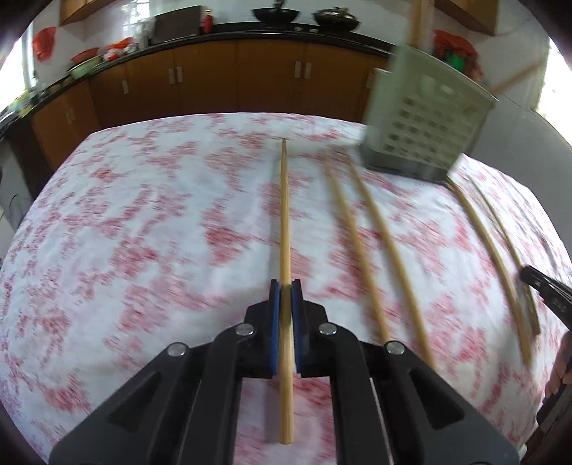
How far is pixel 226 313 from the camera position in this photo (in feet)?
0.395

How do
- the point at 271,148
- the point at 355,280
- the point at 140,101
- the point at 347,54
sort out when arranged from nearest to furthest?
the point at 355,280 < the point at 271,148 < the point at 347,54 < the point at 140,101

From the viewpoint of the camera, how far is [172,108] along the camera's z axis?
114.4cm

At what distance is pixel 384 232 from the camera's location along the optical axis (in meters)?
0.166

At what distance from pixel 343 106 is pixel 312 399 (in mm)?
1466

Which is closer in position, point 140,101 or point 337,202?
point 337,202

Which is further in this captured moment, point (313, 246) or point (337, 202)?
point (337, 202)

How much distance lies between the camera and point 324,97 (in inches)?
45.48

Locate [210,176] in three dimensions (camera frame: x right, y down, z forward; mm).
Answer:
(-70, -54, 195)

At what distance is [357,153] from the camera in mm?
243

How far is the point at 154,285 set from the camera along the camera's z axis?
0.408ft

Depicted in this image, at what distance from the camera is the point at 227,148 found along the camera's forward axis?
0.743ft

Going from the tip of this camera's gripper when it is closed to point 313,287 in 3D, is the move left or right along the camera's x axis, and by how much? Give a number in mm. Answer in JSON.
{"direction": "right", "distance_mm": 19}

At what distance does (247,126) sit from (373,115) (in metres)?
0.160

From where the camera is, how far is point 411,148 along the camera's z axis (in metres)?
0.198

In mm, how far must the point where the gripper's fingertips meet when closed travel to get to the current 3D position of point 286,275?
10

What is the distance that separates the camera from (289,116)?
0.294 meters

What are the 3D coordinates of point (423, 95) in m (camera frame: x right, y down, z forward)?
(0.131, -0.130, 0.145)

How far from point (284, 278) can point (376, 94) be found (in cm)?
20.7

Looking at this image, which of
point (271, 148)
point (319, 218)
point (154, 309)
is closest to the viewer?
point (154, 309)

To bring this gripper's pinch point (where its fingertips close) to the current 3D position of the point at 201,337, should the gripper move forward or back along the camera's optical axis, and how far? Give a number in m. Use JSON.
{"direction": "back", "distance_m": 0.021}

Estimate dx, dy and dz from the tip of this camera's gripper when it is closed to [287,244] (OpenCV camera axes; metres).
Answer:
(0.002, -0.028, 0.021)

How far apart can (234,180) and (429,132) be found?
0.685 feet

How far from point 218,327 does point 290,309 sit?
1.69 inches

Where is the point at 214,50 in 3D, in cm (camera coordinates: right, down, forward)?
(-39.9, -103.8, 87.9)

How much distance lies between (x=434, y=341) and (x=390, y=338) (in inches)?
1.50

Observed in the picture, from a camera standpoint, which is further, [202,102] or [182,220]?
[202,102]
